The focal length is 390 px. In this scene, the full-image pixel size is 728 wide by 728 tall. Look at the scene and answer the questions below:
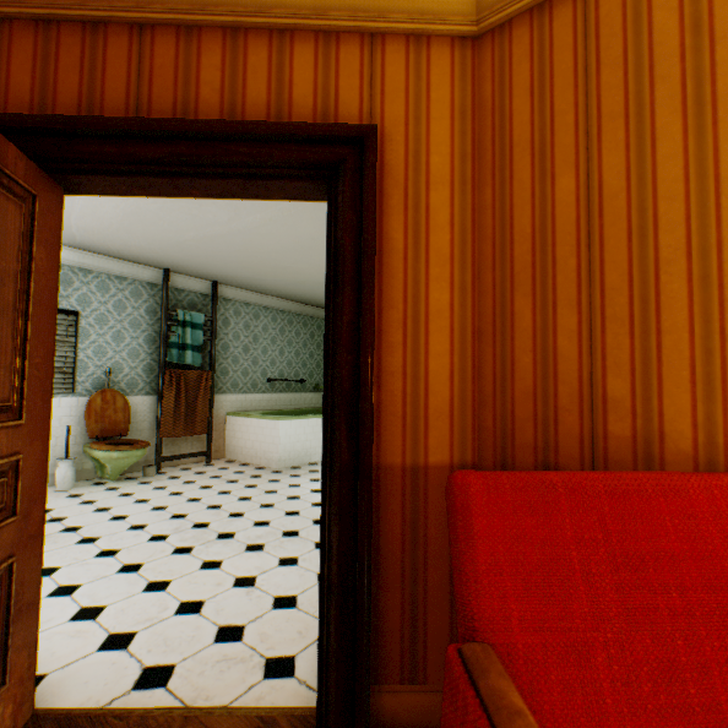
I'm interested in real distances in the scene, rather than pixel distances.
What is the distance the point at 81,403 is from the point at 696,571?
649 centimetres

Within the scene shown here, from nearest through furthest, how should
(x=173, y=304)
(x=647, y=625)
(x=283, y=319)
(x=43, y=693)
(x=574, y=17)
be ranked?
(x=647, y=625) → (x=574, y=17) → (x=43, y=693) → (x=173, y=304) → (x=283, y=319)

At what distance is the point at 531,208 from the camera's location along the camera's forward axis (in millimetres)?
1612

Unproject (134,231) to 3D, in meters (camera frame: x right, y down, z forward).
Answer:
(-2.78, -1.61, 4.67)

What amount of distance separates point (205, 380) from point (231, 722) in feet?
18.4

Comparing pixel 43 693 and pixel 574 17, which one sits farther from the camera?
pixel 43 693

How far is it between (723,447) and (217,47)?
2.48 m

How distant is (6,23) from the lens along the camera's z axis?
1.68m

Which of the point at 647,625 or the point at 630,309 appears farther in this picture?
the point at 630,309

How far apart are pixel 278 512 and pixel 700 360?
3.90m

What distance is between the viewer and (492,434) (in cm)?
166

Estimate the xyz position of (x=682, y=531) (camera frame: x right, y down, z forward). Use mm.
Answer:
(765, 403, 965)

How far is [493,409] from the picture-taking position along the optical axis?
1660mm

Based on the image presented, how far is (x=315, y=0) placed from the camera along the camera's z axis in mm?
1704

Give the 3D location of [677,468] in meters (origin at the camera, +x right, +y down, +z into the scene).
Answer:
(1.02, 0.34, 1.30)

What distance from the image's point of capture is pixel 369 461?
151 cm

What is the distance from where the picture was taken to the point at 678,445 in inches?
51.4

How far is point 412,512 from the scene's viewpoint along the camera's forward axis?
166cm

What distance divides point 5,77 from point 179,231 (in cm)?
308

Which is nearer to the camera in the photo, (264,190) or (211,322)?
(264,190)

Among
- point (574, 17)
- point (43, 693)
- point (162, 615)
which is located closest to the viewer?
point (574, 17)

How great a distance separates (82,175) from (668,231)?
7.42ft

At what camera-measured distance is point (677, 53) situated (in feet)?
4.46
